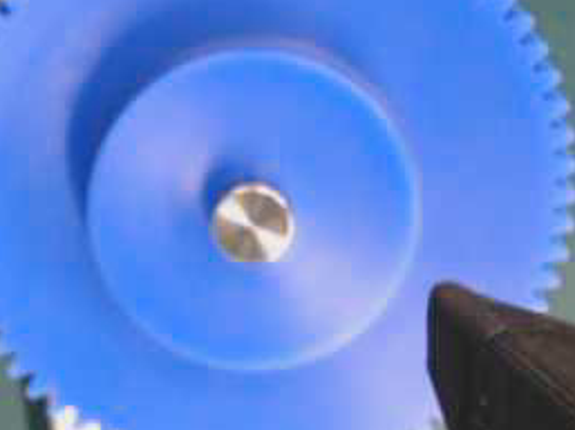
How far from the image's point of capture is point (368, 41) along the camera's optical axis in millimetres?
167

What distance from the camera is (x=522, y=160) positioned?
0.175 meters

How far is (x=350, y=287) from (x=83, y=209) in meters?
0.033

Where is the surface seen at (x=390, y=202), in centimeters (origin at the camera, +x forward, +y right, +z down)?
(16.1, 1.2, -0.1)

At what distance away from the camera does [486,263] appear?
6.90 inches

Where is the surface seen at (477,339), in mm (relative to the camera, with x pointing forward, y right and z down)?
(140, 19, 12)

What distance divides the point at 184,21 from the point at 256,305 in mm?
34

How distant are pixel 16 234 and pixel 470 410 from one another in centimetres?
5.9

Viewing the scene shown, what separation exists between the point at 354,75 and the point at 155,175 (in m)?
0.025

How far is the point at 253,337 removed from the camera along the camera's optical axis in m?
0.162

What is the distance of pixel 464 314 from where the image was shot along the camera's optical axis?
146mm

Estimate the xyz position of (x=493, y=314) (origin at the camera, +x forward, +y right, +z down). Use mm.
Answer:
(144, 21, 10)

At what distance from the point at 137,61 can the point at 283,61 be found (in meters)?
0.019

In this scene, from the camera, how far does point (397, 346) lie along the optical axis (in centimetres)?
17.1

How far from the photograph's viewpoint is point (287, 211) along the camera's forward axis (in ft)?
0.515

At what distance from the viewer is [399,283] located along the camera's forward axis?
167 mm

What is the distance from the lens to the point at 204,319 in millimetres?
162
